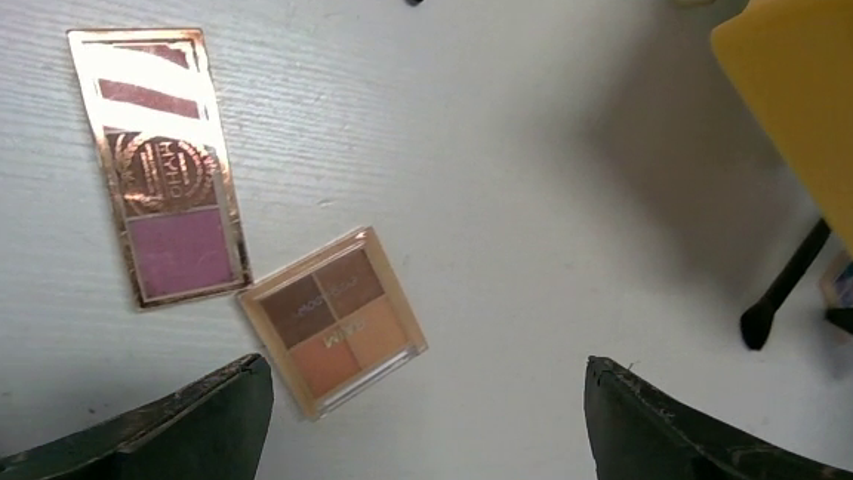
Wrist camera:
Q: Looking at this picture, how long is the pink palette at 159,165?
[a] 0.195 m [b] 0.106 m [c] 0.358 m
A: b
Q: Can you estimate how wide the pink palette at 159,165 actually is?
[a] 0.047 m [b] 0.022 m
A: a
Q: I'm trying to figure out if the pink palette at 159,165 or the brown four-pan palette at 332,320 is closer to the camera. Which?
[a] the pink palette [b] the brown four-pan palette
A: a
